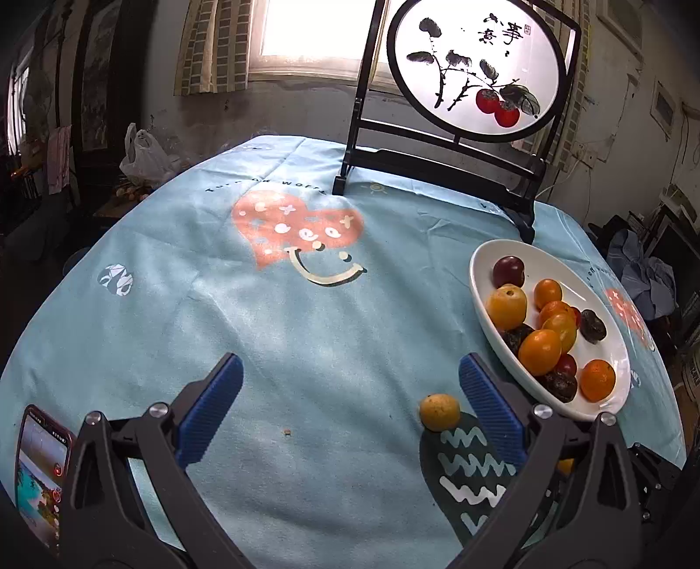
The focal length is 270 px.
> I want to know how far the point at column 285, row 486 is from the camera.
11.6 centimetres
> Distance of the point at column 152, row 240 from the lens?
23.0 centimetres
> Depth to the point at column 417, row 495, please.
12.1 centimetres
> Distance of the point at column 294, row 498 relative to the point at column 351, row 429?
5.9 centimetres
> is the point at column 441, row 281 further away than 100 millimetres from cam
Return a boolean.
True
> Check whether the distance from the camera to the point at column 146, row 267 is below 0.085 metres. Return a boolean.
False
